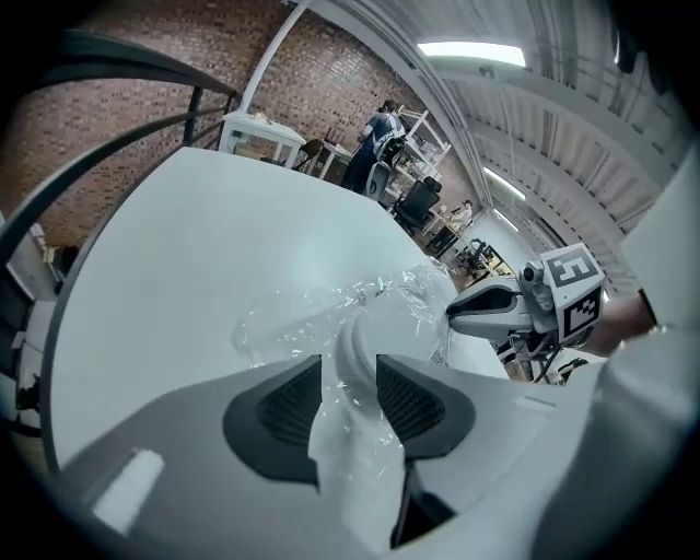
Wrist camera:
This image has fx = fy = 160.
depth reading for the point at [464, 196]: 14.9 feet.
depth reading for the point at [363, 173]: 5.6 feet.
depth reading for the point at [220, 182]: 0.7 feet.
depth reading for the point at [422, 153]: 7.9 feet.
depth reading for the point at [257, 266]: 0.5 feet.
depth reading for the point at [418, 198]: 8.4 feet.
